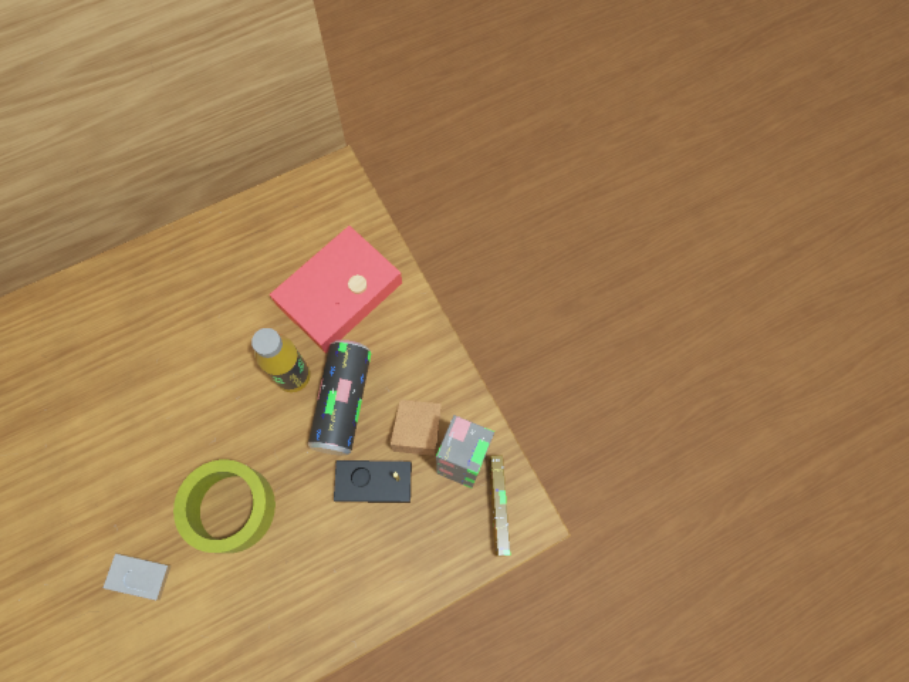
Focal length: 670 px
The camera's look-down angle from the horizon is 71°.
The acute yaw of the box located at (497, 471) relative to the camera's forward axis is 6°.
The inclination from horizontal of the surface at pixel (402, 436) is 37°.
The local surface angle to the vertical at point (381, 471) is 90°.
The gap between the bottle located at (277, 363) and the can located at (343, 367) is 2.2 centimetres.
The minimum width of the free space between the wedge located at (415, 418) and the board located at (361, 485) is 1.2 centimetres.
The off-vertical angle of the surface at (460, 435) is 90°.
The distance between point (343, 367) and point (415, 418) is 10.8 centimetres.
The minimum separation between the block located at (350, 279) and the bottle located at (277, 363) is 2.6 centimetres.
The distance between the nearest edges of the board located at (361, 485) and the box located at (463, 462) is 3.1 centimetres.
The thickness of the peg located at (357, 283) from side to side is 2.3 centimetres.
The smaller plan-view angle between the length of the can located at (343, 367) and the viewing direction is 6°.
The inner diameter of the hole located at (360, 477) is 2.4 centimetres.
